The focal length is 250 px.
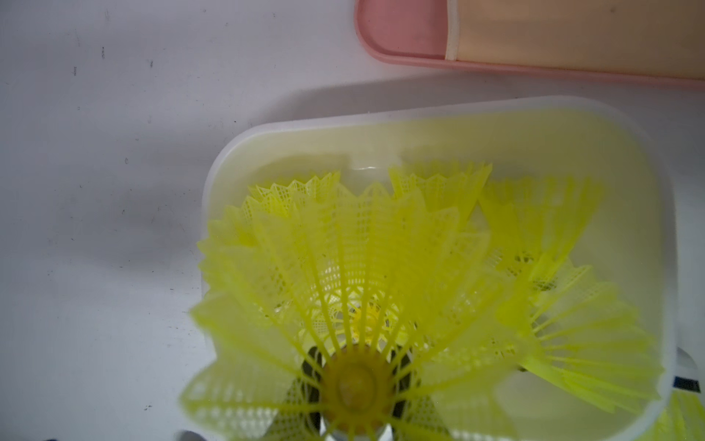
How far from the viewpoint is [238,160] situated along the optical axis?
0.151m

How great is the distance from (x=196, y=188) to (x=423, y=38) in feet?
0.745

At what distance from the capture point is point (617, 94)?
166 mm

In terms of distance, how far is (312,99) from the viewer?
208 mm

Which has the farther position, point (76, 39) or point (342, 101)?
point (76, 39)

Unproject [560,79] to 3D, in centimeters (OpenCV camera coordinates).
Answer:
(14.6, -9.1, 17.2)

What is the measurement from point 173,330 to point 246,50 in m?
0.251

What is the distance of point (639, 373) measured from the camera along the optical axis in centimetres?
11.3

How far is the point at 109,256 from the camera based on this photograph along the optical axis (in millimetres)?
249

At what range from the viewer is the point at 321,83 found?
0.677 feet

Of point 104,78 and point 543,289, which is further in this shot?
point 104,78

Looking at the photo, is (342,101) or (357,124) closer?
(357,124)

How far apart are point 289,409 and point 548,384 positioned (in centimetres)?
15.8

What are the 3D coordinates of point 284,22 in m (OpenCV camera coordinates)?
(-0.058, -0.158, 0.213)

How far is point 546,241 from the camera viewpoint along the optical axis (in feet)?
0.458

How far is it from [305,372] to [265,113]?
0.199 metres

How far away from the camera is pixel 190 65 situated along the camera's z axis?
0.231 meters
